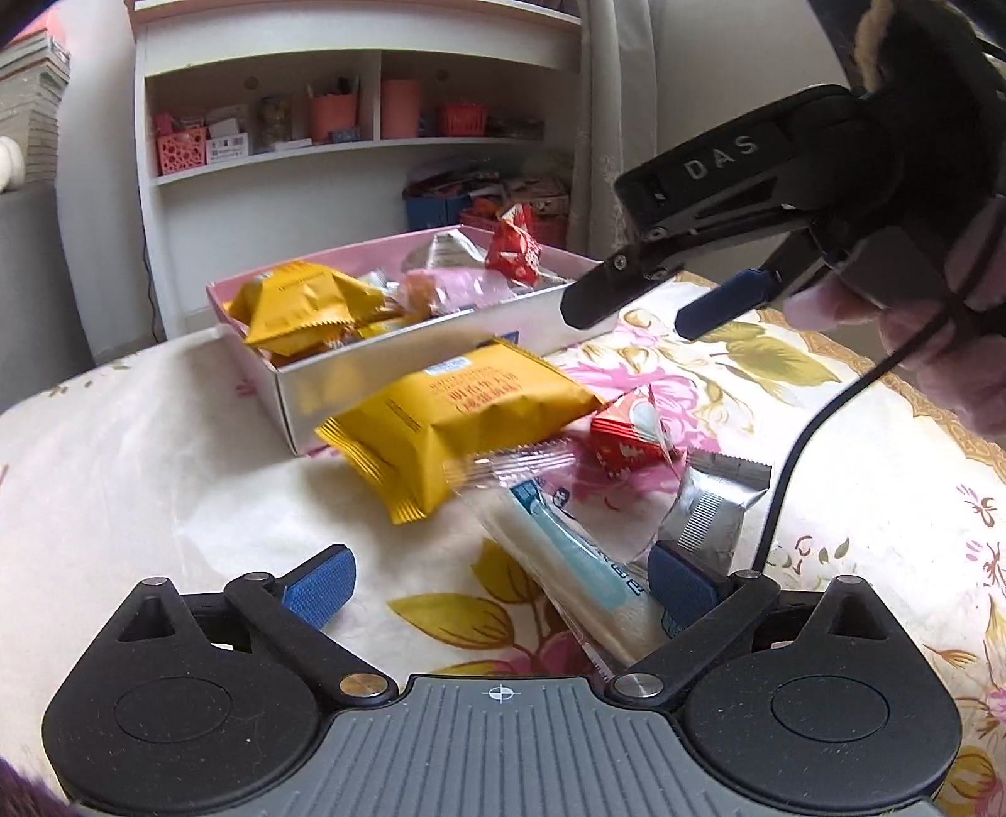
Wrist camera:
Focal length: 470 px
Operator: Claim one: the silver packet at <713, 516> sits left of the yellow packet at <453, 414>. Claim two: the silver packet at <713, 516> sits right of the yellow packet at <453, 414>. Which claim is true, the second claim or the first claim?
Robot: The second claim
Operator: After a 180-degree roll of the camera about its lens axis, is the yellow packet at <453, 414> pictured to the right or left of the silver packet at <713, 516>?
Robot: Right
